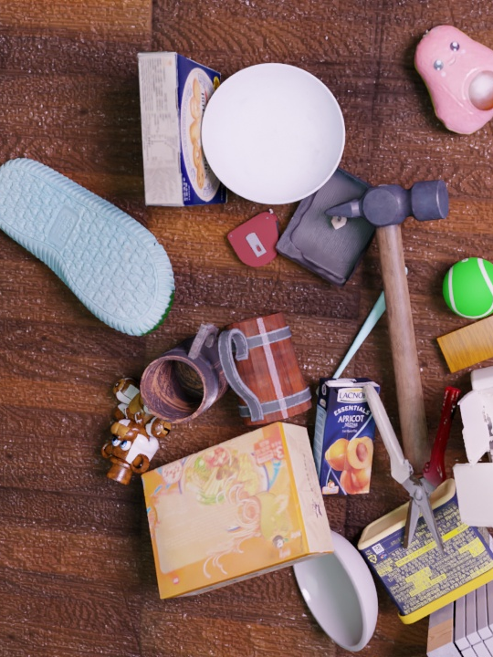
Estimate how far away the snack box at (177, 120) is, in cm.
86.2
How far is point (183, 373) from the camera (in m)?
0.886
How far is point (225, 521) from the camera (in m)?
0.896
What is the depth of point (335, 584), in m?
0.938
